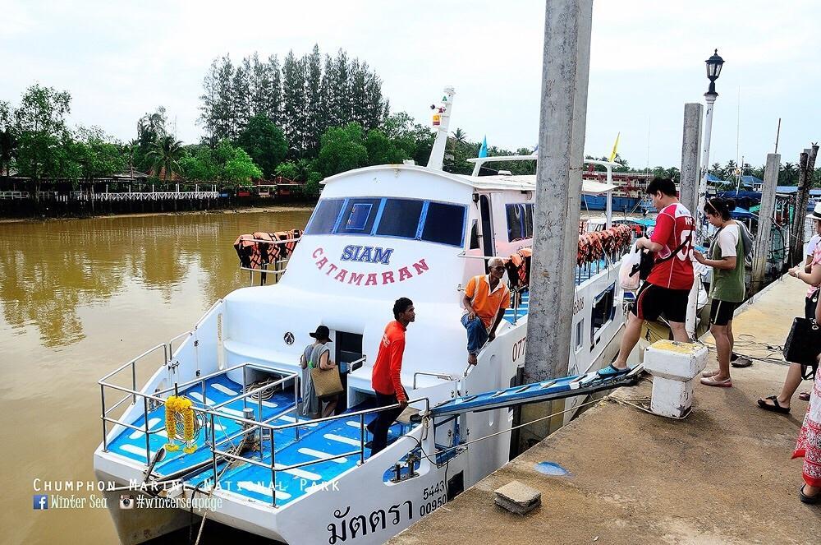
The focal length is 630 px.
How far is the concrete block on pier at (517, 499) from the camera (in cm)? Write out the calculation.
Edges: (497, 488), (538, 507)
Physical size ≈ 28.9 cm
Apparent size = √((538 - 497)² + (507 - 488)²) = 45 px
Distance = focal length · physical size / apparent size = 630 · 28.9 / 45 = 404.6 cm
